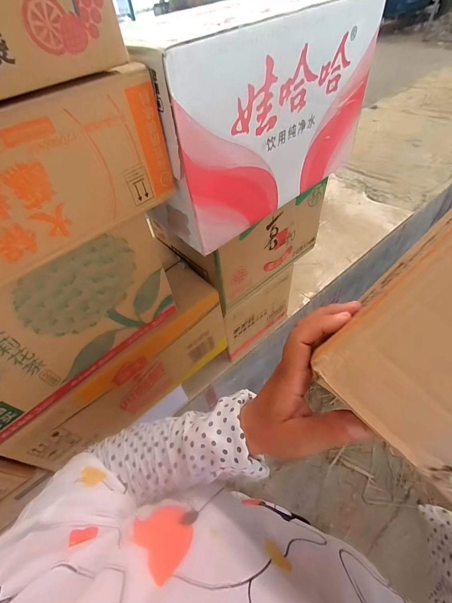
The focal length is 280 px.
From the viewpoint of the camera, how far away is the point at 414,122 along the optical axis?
154.9 centimetres

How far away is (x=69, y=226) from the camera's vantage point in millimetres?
275

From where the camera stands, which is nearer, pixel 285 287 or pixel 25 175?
pixel 25 175

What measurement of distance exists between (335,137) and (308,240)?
0.763 ft

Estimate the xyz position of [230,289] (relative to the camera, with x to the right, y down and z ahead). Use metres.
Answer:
(0.008, -0.024, 0.561)

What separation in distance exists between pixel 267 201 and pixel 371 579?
46.7cm

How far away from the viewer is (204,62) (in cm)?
26.2

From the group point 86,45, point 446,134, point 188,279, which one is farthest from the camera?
point 446,134

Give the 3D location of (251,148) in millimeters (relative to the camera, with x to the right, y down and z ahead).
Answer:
(32, -197, 359)

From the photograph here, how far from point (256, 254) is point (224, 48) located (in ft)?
1.062

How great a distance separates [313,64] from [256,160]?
13.0cm

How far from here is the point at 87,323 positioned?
0.368 meters

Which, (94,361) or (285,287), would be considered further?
(285,287)

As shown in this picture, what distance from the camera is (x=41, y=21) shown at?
18.0 centimetres

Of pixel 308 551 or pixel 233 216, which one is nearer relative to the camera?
pixel 308 551

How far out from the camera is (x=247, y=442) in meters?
0.266

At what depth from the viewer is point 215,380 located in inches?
29.39

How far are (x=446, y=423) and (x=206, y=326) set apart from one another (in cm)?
42.9

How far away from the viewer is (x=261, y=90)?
322mm

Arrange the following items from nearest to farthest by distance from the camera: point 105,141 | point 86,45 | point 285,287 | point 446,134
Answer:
point 86,45 → point 105,141 → point 285,287 → point 446,134

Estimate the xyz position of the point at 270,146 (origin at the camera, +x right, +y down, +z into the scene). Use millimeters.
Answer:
(60, -212, 380)

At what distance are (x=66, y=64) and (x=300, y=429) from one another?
332 mm

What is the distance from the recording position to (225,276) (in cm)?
52.7
